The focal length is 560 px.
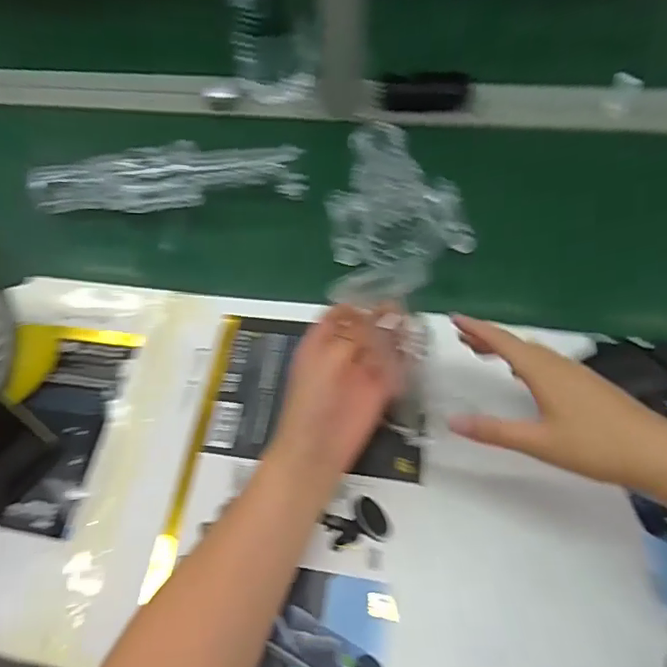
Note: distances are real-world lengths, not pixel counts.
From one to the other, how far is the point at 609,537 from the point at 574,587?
0.04m

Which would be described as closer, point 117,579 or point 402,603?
point 117,579

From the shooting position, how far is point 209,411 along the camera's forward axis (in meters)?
0.49

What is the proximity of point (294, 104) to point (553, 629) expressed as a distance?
2.169ft

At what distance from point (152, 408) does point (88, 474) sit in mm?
76

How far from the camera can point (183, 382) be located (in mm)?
500

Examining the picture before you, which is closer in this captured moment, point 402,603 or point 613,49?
point 402,603

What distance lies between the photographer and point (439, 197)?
1.976 ft

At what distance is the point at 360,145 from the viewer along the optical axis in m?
0.65

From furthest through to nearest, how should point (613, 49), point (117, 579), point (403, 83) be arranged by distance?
1. point (613, 49)
2. point (403, 83)
3. point (117, 579)

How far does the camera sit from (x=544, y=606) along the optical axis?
418mm

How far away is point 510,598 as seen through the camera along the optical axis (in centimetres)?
43.2

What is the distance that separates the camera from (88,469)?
461 mm

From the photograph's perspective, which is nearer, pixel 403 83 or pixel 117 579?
pixel 117 579

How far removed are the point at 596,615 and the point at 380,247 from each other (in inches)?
14.04

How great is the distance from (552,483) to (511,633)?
0.12 metres

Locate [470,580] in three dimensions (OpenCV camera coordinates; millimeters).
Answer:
(104, 191, 447)

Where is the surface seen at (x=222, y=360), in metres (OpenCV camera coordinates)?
(-0.105, 0.025, 0.516)

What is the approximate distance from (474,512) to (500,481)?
0.108 ft

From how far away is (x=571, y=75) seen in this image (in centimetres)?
121.9

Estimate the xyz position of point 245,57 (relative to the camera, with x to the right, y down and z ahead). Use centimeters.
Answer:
(-11.2, -34.7, 69.8)

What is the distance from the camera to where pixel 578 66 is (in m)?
1.21

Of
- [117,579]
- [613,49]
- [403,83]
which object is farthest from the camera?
[613,49]
